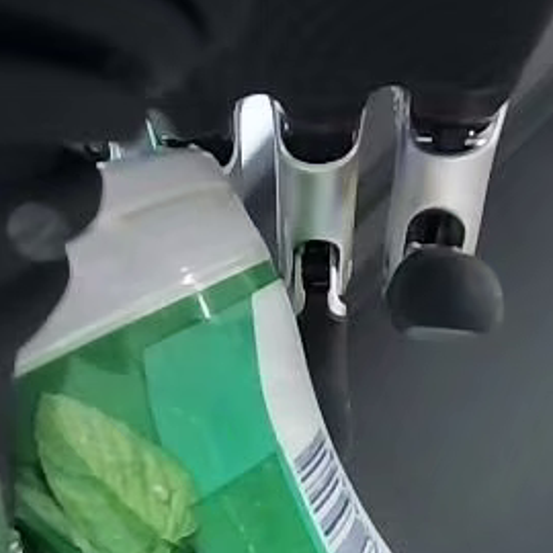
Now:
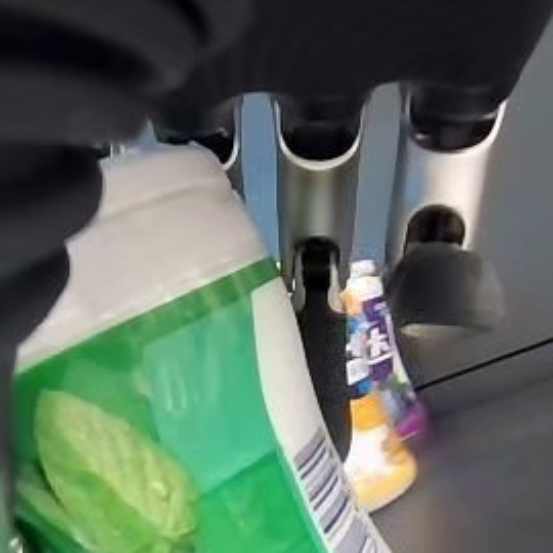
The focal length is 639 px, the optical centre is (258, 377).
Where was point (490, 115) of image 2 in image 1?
on the gripper
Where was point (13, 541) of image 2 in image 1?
on the gripper
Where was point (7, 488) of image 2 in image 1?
on the gripper
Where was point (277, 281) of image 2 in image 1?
on the gripper
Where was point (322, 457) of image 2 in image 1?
on the gripper
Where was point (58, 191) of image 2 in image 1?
on the gripper
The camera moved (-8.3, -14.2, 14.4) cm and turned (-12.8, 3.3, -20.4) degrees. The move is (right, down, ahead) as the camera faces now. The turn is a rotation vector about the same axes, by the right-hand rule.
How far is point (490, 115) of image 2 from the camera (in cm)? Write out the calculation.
In image 1: it moves with the camera, so can't triangulate
Depth by eye ≈ 11.6 cm
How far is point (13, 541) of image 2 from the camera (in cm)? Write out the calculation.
In image 1: it moves with the camera, so can't triangulate
Depth by eye ≈ 8.4 cm
